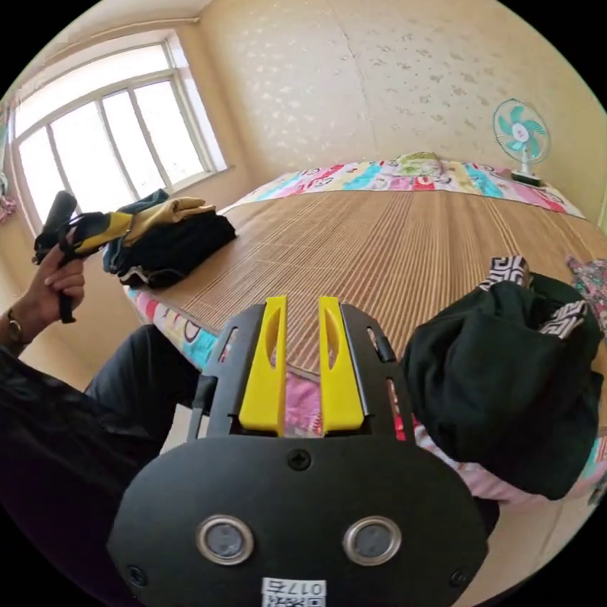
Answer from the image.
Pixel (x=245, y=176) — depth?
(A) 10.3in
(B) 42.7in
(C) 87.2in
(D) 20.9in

(C)

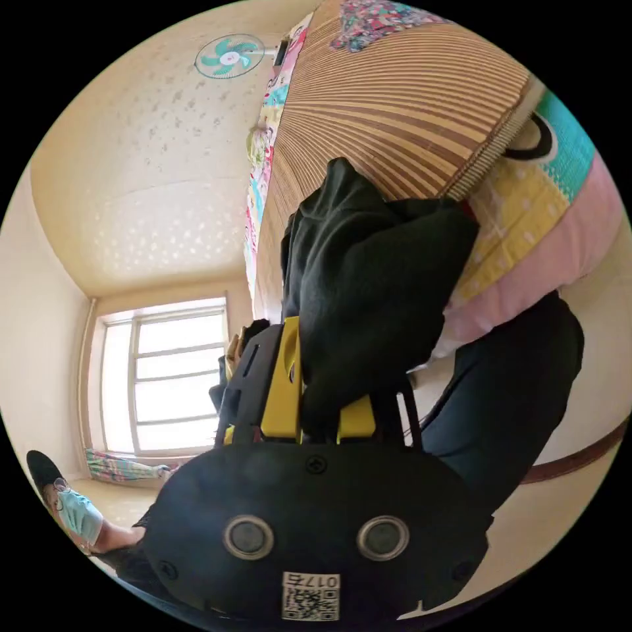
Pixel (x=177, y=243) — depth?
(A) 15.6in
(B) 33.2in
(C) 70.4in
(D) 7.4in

(C)

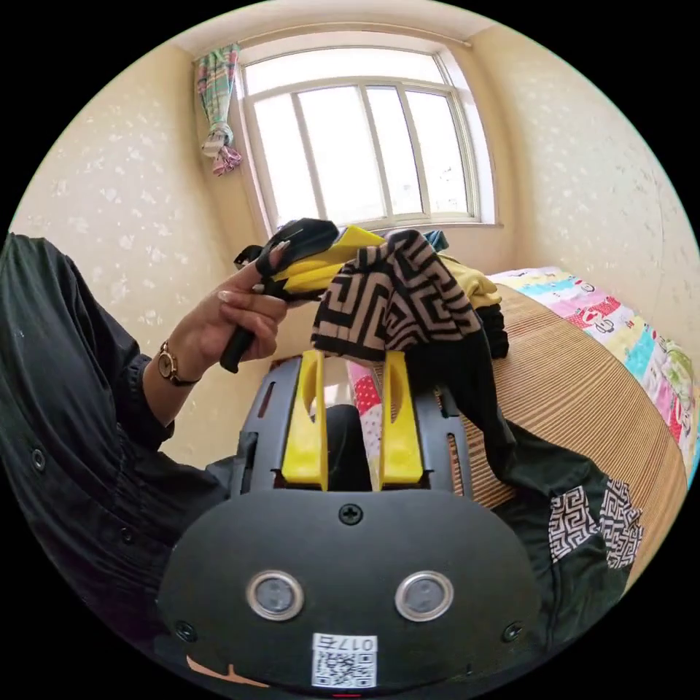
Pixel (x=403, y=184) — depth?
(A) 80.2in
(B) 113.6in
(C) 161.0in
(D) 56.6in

(D)

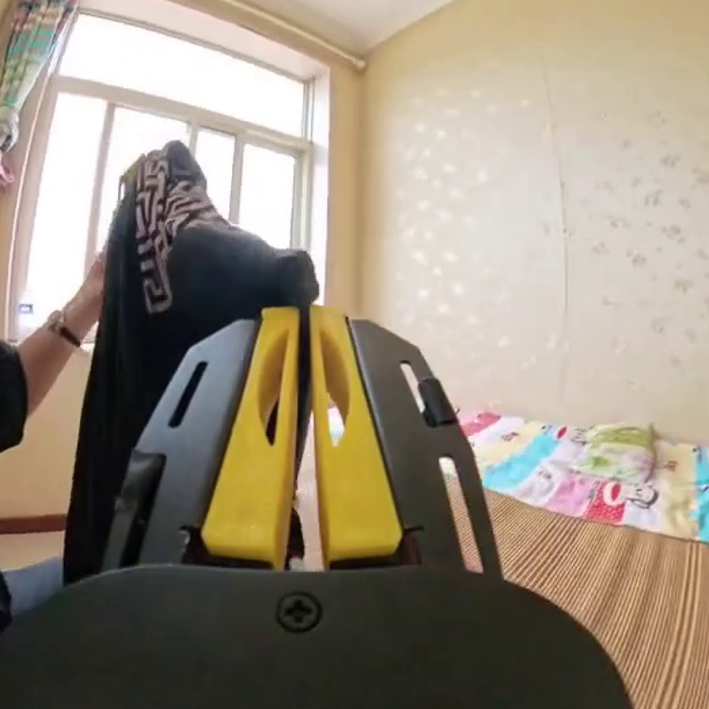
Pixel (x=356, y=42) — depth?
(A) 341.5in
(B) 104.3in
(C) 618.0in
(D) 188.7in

(B)

